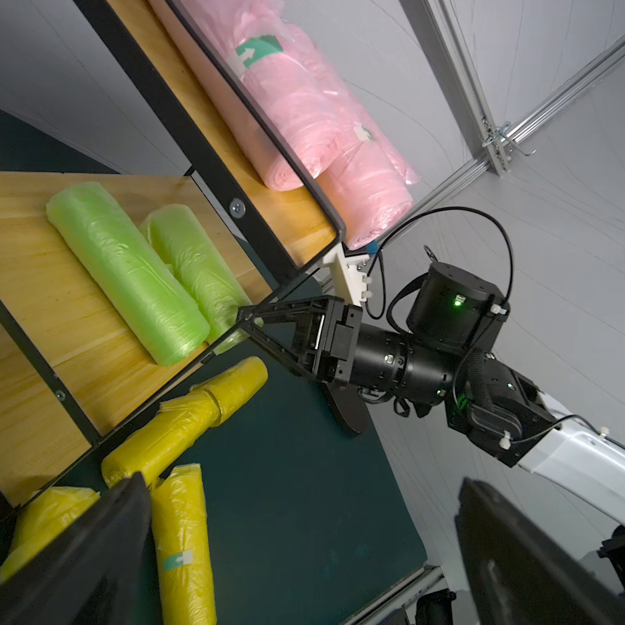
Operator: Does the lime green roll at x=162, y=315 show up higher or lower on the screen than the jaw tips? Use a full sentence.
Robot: In the photo, the lime green roll at x=162, y=315 appears higher than the jaw tips.
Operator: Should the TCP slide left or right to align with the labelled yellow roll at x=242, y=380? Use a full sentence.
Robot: Compared with the jaws, the labelled yellow roll at x=242, y=380 is off to the left.
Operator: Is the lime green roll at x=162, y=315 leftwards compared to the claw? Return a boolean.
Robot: true
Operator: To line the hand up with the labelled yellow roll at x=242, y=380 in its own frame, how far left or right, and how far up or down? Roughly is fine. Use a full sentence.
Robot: It's 9 cm left and 25 cm down in the gripper's frame.
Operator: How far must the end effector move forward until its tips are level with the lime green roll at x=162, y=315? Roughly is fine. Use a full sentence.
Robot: The fingertips would draw even with the lime green roll at x=162, y=315 after a forward move of 17 cm.
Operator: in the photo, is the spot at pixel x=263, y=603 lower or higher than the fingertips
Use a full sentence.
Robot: The spot at pixel x=263, y=603 is lower in the photo.
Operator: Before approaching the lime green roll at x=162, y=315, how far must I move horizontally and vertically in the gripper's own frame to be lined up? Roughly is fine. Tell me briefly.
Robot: The gripper should go 11 cm left and 4 cm down.
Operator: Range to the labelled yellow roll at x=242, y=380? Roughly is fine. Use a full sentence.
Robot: Looking through the camera, the labelled yellow roll at x=242, y=380 is about 53 cm away.
